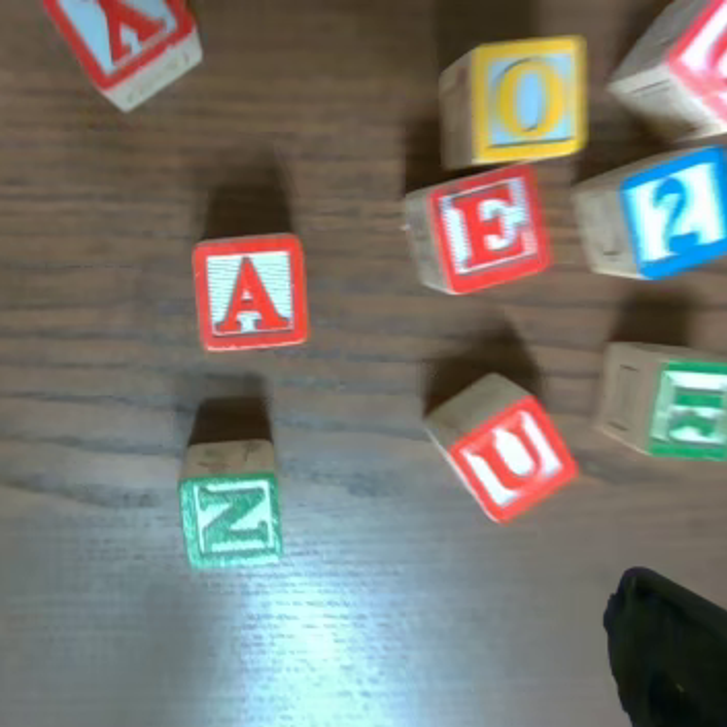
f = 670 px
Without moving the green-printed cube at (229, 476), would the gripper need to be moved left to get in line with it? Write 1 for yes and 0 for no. 1
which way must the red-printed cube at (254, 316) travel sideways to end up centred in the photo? right
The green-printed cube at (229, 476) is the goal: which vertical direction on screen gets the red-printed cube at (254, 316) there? down
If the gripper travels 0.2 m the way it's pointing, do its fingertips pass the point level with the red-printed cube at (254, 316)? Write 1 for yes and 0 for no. 1
